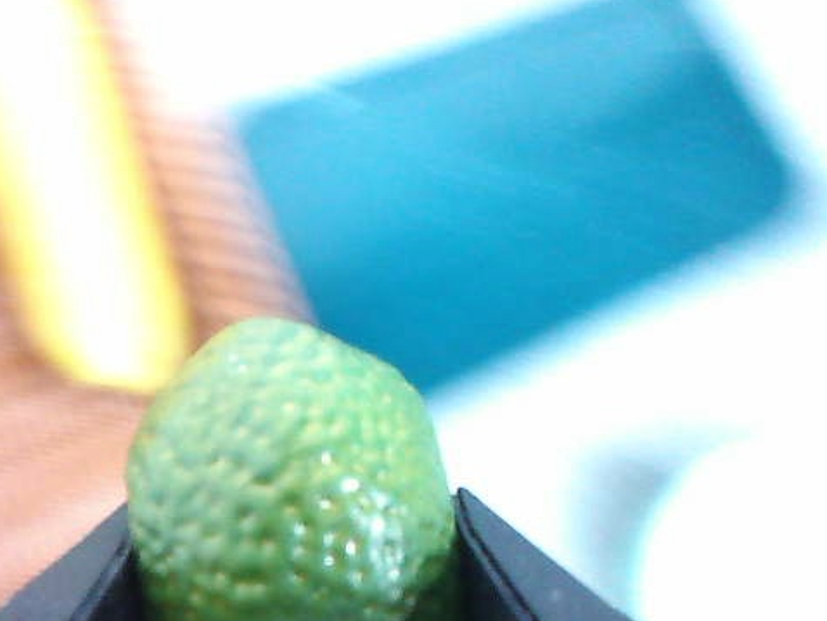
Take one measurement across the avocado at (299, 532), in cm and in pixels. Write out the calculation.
Real size: about 4.2 cm
Edges: (133, 547), (455, 519)
Apparent size = sqrt((455 - 133)^2 + (547 - 519)^2) = 323 px
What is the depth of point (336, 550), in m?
0.089
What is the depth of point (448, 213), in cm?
35.5
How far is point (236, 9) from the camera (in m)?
0.368
